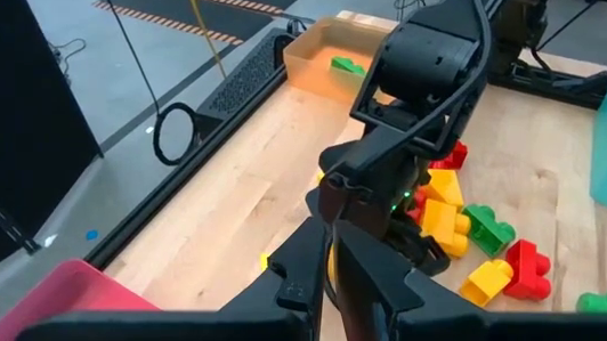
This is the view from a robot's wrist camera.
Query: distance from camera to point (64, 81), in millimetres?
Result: about 1477 mm
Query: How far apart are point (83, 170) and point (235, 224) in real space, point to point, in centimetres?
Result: about 150.2 cm
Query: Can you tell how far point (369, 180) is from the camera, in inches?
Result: about 10.4 in
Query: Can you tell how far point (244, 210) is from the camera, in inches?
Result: about 20.1 in
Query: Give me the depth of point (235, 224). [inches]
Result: about 19.5 in
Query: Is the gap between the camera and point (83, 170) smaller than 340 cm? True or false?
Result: true
